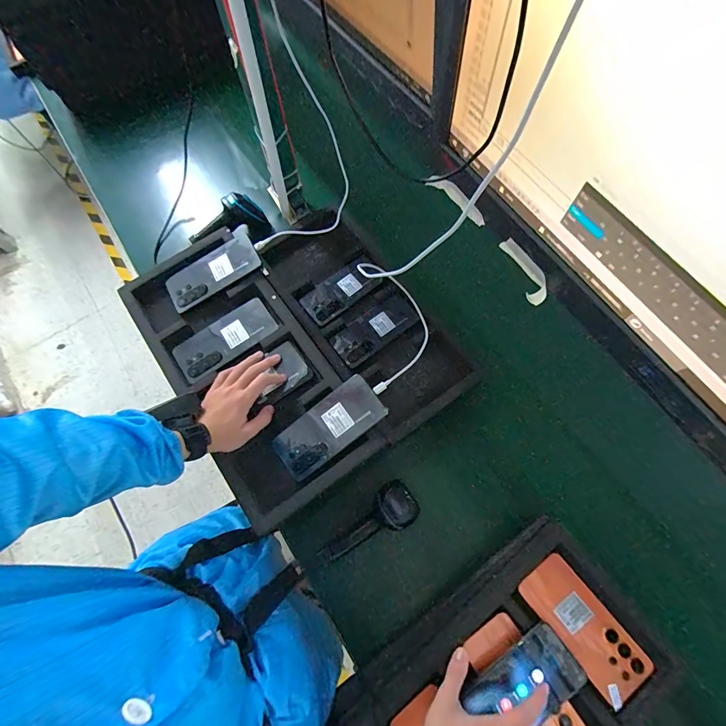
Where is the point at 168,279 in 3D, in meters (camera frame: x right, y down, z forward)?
(-0.348, -0.149, 0.669)

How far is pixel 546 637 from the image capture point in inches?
19.16

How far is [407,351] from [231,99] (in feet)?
2.36

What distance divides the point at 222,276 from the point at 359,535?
498mm

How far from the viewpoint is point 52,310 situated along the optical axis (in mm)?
1658

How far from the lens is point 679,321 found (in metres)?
0.21

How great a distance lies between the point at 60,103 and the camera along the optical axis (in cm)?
113.3

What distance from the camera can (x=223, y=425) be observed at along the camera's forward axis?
538 mm

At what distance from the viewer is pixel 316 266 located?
31.06 inches

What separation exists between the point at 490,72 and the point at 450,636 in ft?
2.07

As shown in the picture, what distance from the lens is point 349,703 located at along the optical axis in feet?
1.71

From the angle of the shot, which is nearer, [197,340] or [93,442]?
[93,442]

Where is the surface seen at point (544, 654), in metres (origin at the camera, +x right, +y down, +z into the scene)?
(0.233, 0.376, 0.482)

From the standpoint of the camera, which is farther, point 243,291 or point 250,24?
point 243,291

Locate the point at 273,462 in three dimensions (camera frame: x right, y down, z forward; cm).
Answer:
(-13.3, 14.8, 55.4)

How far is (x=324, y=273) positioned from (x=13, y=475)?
585 mm

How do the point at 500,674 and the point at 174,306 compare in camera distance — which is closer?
the point at 500,674

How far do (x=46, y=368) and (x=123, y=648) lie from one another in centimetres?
172.0

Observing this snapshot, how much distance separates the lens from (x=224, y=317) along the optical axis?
2.152ft

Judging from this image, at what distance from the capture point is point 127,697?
0.852 feet

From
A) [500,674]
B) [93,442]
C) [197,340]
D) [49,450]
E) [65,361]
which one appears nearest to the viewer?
[49,450]

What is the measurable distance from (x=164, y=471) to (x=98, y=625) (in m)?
0.17

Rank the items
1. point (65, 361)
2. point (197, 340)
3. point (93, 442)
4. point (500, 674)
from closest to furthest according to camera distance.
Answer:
1. point (93, 442)
2. point (500, 674)
3. point (197, 340)
4. point (65, 361)
